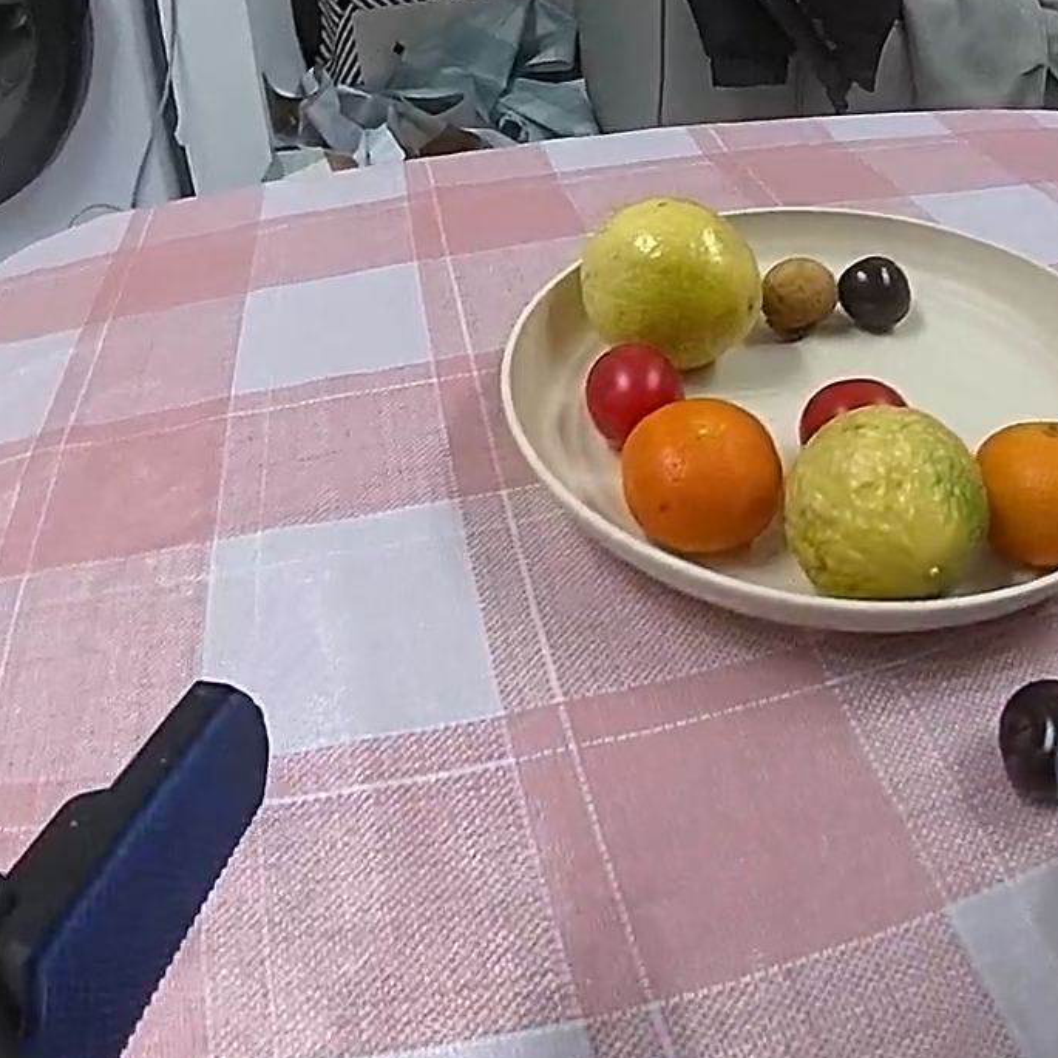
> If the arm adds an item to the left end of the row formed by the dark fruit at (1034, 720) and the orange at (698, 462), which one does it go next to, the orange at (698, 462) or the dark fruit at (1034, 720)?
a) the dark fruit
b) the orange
b) the orange
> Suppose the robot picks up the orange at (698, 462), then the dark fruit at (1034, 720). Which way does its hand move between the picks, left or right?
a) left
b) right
b) right
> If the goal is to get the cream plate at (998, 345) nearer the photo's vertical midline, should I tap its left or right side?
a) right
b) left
a) right
